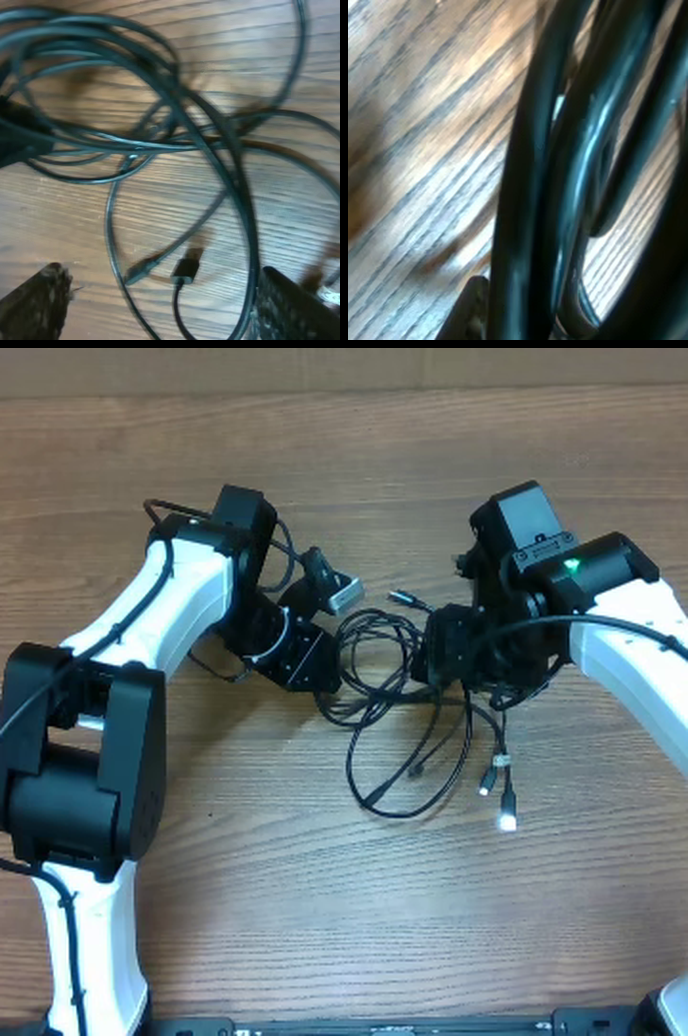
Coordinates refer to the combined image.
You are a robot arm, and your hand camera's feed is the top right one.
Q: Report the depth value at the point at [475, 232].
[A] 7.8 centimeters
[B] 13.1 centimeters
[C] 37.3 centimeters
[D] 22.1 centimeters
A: B
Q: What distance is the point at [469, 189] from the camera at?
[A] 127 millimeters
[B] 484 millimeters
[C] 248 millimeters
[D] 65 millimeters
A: A
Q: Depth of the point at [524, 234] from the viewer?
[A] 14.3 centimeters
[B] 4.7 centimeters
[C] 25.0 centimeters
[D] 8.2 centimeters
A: D
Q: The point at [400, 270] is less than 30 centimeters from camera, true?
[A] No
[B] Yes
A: B
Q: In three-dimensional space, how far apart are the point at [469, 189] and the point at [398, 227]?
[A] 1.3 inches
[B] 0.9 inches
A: B
